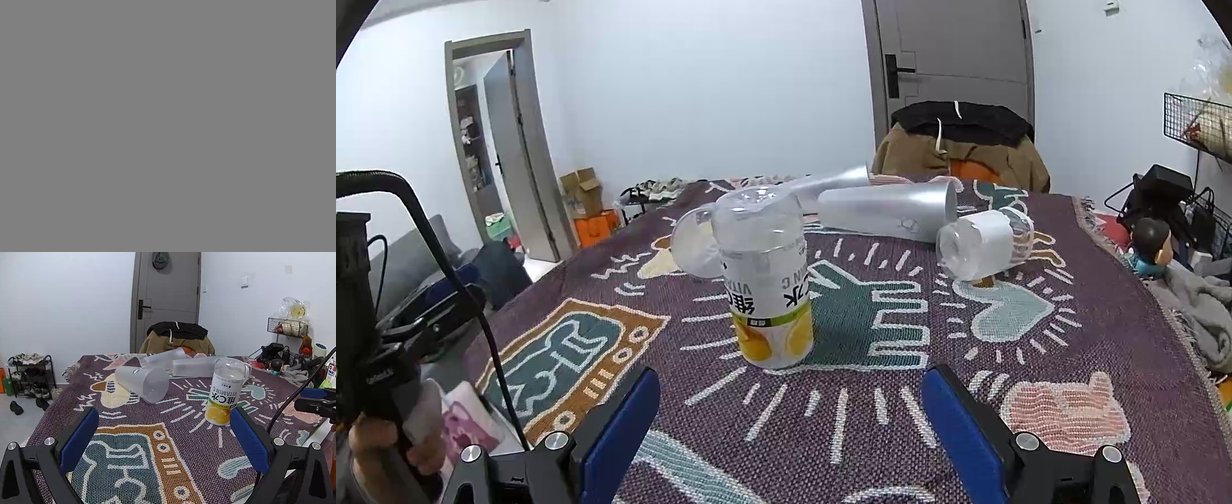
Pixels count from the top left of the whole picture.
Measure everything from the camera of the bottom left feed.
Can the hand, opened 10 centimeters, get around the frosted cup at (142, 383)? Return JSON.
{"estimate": true}
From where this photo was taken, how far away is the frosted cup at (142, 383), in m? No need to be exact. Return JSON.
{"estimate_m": 0.33}
